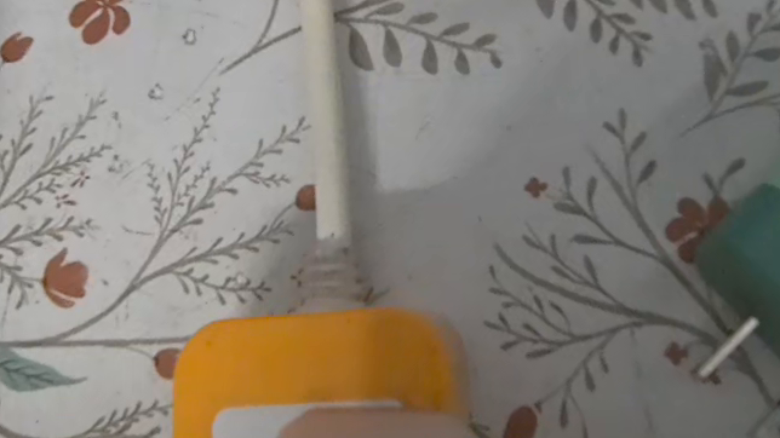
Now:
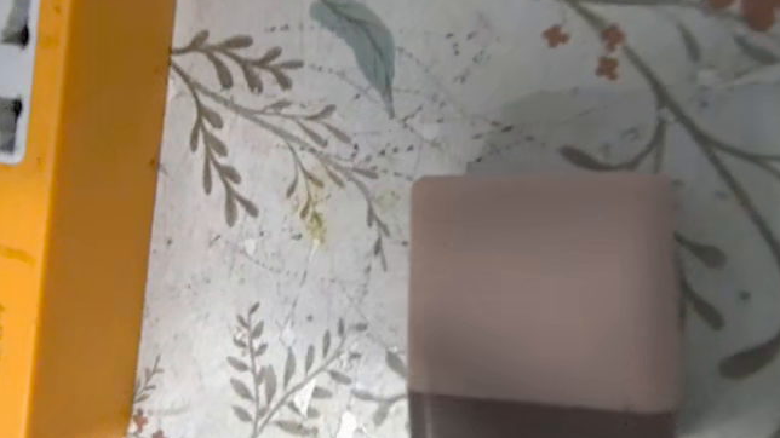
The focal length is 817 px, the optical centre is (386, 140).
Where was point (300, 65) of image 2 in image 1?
out of view
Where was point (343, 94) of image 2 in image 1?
out of view
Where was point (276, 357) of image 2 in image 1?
out of view
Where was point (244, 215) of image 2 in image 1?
out of view
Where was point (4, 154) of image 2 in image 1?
out of view
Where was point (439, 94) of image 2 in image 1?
out of view
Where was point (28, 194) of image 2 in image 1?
out of view
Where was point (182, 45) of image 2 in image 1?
out of view
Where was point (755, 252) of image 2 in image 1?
out of view
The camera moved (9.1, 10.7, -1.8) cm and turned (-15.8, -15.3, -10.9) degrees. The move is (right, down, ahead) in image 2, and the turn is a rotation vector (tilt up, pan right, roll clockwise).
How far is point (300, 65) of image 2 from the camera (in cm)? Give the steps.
Match in image 1: out of view, so can't triangulate
Estimated depth ≈ 17.0 cm
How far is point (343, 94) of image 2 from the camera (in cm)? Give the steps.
Match in image 1: out of view, so can't triangulate
Estimated depth ≈ 16.6 cm
